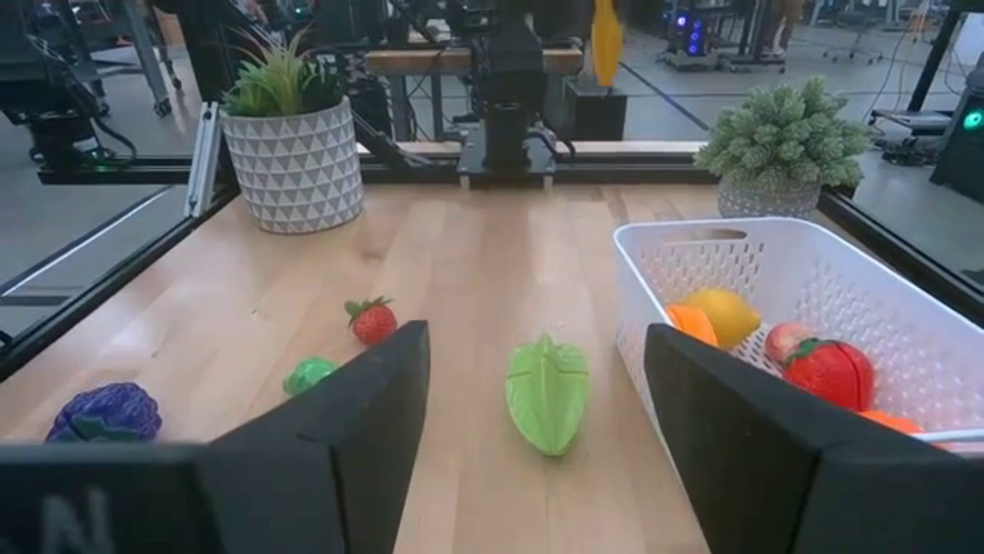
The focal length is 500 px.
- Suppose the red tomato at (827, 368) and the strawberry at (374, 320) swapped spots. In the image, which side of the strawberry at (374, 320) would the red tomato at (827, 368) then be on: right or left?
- left
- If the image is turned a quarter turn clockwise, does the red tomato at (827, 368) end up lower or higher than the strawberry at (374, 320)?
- lower
